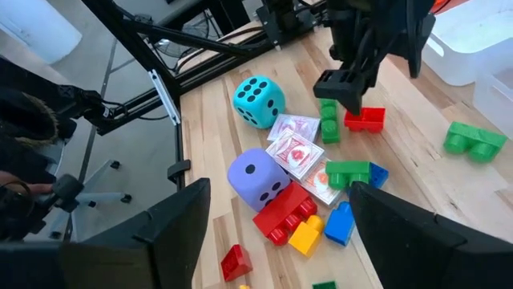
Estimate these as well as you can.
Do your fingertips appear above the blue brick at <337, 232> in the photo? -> Yes.
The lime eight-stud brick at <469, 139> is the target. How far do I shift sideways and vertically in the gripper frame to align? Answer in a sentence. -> To line the gripper up with the lime eight-stud brick at <469, 139> in its own frame, it should move 0.292 metres right and 0.065 metres down.
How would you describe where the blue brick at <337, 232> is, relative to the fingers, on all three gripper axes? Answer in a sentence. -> Move 0.103 metres right, 0.187 metres down and 0.205 metres forward.
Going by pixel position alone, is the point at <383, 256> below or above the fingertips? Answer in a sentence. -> In the shot, the point at <383, 256> is below the fingertips.
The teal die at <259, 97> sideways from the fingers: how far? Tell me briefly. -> Something like 0.007 metres left.
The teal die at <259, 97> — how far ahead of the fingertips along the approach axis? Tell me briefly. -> 0.407 metres forward.
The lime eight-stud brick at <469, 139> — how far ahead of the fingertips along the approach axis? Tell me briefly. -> 0.254 metres in the pointing direction.
